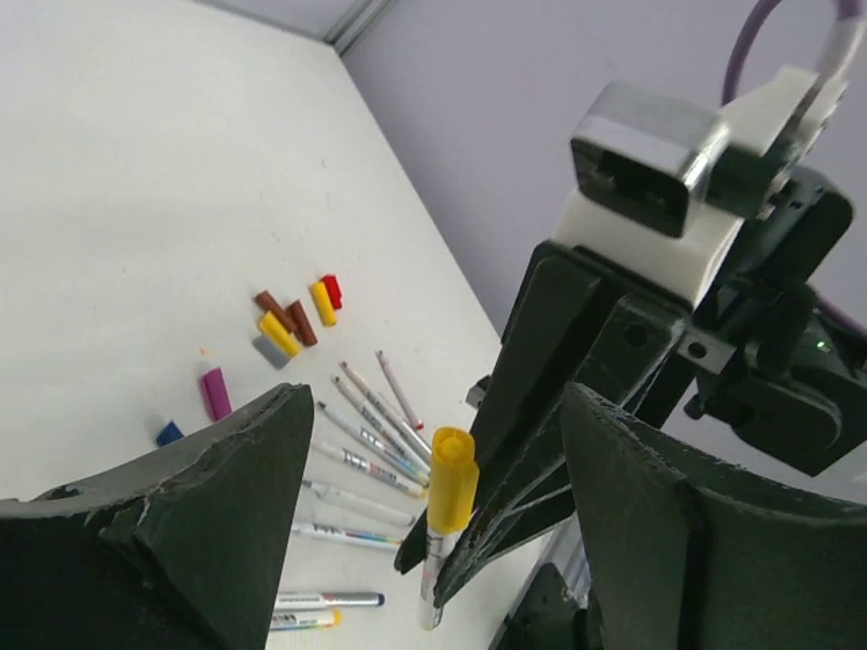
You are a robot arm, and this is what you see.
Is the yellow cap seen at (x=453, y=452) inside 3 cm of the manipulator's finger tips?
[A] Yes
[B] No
A
